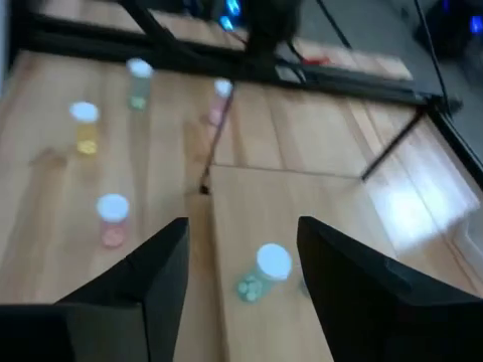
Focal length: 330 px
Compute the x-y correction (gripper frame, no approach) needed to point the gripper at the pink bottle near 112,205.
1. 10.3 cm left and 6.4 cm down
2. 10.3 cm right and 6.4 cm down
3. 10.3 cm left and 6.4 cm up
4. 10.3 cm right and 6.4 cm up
1. 10.3 cm left and 6.4 cm down
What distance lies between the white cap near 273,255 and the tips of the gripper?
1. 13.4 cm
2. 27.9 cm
1. 13.4 cm
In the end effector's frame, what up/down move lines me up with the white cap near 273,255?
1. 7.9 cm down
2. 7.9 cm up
1. 7.9 cm down
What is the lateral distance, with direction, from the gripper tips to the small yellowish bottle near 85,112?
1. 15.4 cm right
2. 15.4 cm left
2. 15.4 cm left
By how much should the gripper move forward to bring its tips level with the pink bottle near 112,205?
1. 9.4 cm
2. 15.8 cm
2. 15.8 cm
